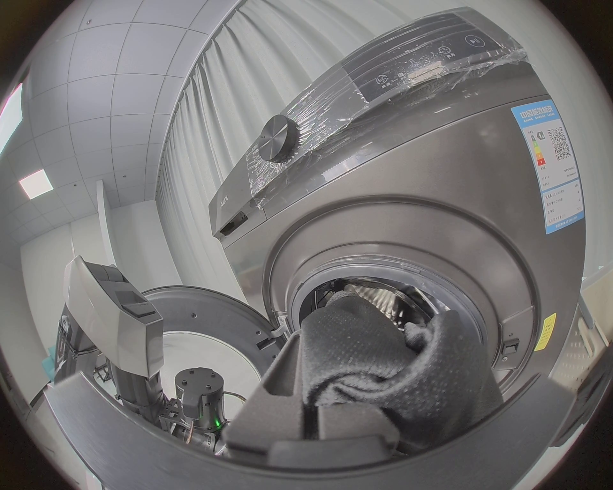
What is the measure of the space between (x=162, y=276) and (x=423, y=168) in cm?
441.9

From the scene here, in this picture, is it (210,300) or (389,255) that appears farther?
(210,300)

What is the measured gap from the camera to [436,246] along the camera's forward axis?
0.14m

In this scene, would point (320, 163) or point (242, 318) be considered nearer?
point (320, 163)

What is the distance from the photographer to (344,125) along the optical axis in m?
0.13

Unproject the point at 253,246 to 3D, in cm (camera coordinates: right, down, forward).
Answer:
(-10.0, 0.3, 29.6)

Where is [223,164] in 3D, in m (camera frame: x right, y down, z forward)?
(-0.625, -0.603, 1.084)

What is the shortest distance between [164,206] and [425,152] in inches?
165.11

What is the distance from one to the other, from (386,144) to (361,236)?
0.10 m

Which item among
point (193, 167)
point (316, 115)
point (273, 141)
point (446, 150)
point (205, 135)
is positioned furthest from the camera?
point (193, 167)

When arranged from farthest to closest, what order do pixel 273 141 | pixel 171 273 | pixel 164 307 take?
pixel 171 273, pixel 164 307, pixel 273 141

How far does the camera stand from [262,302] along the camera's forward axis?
35.2cm

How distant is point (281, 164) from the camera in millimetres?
191

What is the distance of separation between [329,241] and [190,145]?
2.06m

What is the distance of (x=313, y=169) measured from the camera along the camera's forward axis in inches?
6.93

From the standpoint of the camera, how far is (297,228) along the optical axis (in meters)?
0.23

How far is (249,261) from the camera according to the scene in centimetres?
32.3

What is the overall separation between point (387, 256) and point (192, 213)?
2.20 metres

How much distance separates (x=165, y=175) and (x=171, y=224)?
0.94m

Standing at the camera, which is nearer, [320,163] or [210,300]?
[320,163]

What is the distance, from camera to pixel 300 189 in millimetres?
195

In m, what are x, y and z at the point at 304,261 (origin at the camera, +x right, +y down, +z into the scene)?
(-0.004, 0.026, 0.248)

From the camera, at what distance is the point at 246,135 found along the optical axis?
89.9cm
